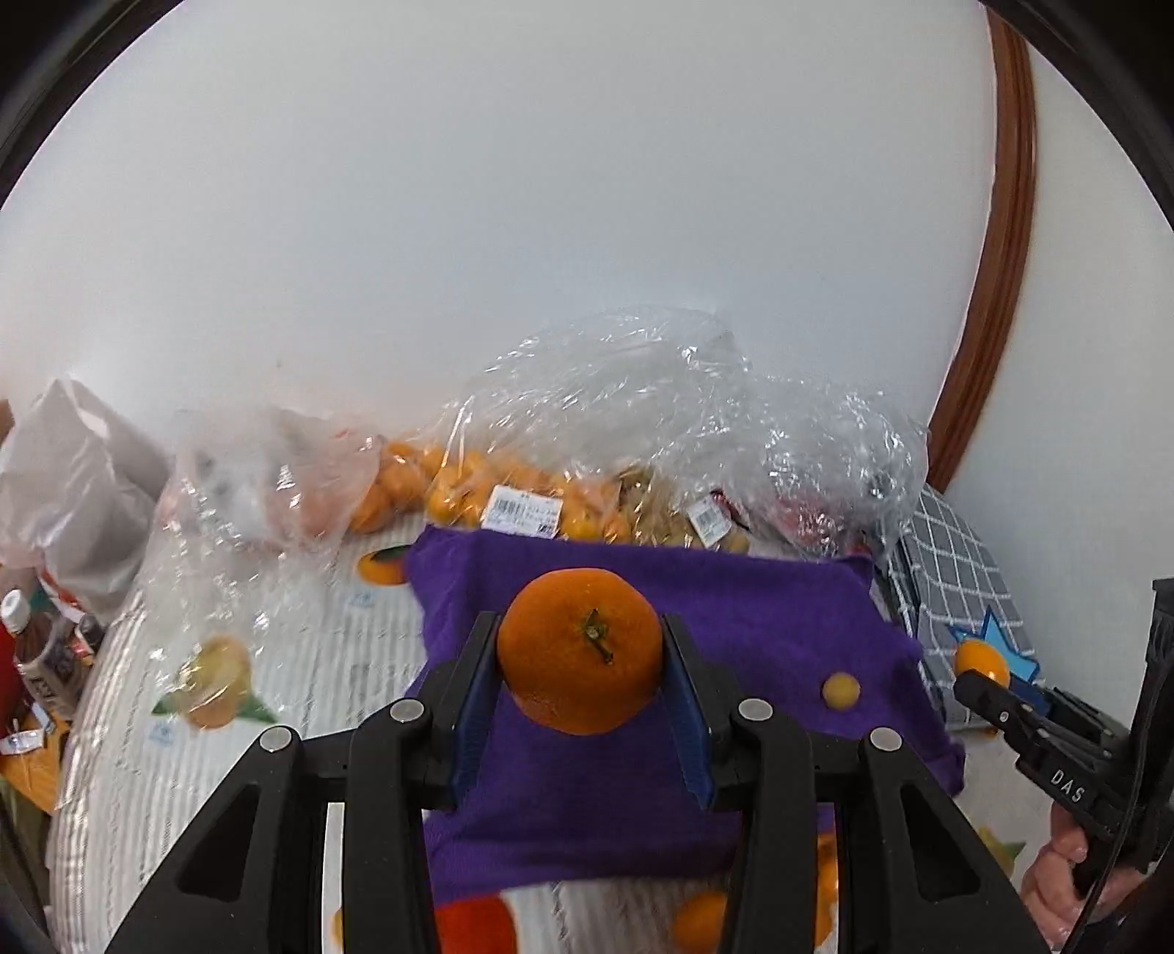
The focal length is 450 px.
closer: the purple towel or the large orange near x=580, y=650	large orange
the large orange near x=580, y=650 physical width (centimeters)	3.9
